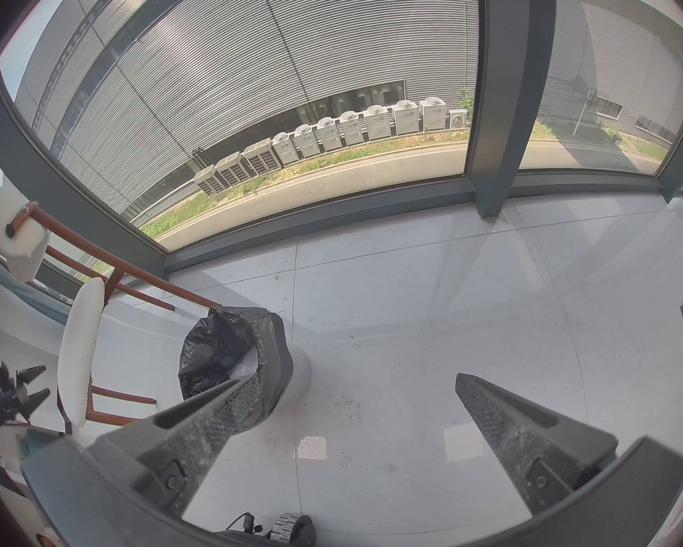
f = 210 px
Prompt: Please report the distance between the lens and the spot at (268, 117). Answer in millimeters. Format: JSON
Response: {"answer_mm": 465}

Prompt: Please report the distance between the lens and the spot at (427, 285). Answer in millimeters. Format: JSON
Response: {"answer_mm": 554}

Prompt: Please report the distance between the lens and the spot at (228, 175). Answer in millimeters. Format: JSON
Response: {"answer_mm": 612}

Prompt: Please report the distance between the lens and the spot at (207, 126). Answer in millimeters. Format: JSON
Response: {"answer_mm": 456}

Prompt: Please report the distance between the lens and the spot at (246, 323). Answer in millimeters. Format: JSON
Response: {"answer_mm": 383}

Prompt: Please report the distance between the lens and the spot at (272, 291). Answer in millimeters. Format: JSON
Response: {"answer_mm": 698}

